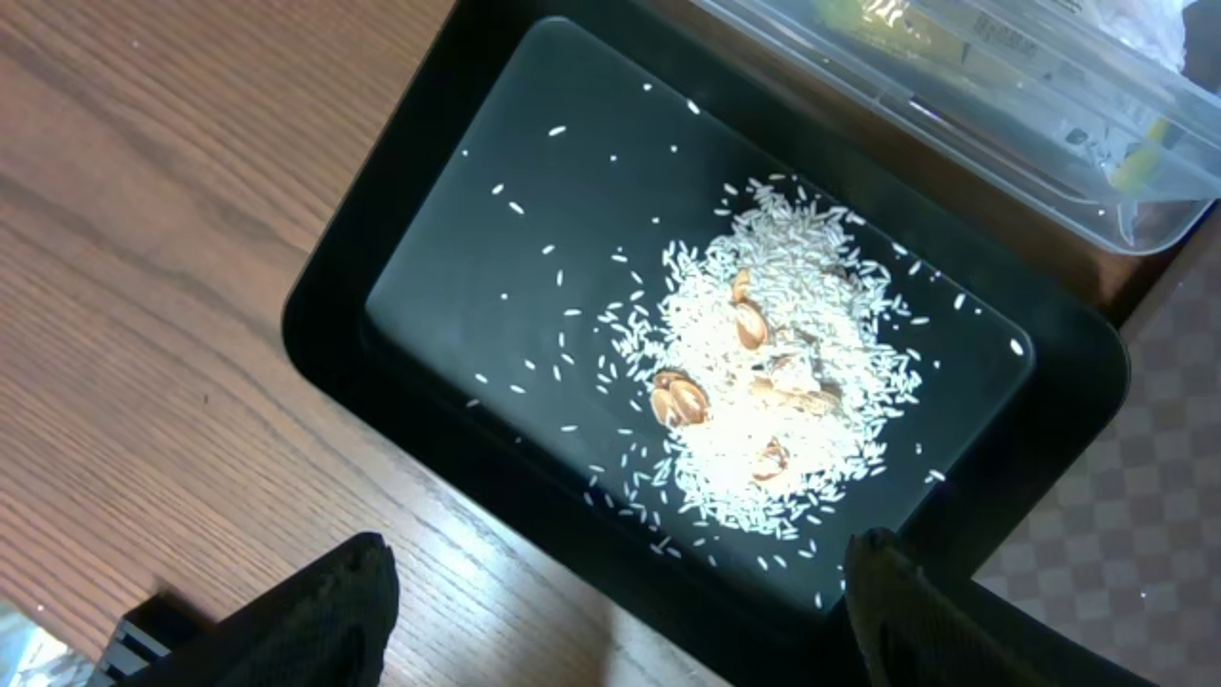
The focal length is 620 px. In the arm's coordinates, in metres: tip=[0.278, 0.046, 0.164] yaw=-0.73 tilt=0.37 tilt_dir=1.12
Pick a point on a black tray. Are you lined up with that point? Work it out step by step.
Black tray: at (401, 323)
Going straight down, the gripper lands at: (655, 384)
Gap right in the image ≈ -0.116 m
Gap up in the image ≈ 0.024 m
Image right, in the arm's axes = (cos(yaw), sin(yaw)) = (cos(-0.73), sin(-0.73)) = (0.745, -0.667)
Image up, in the arm's axes = (-sin(yaw), cos(yaw)) = (0.667, 0.745)
Move = gap right · image right + gap up · image up = -0.116 · (0.745, -0.667) + 0.024 · (0.667, 0.745) = (-0.070, 0.095) m
Goal = tip + move = (0.278, 0.046) + (-0.070, 0.095) = (0.208, 0.141) m
Length of the move = √((-0.070)² + 0.095²) = 0.118 m
Lined up (within 0.02 m)? 0.118 ≥ 0.02, so no
